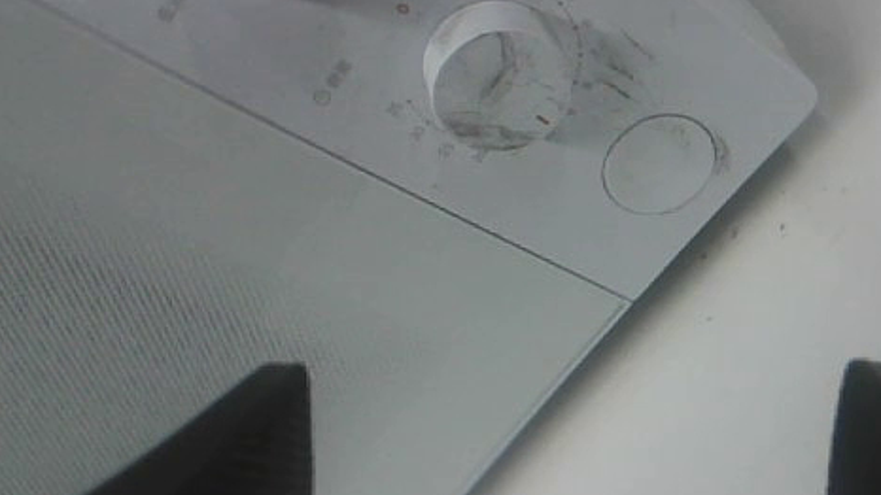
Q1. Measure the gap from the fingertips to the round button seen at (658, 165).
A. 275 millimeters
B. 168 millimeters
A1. B.

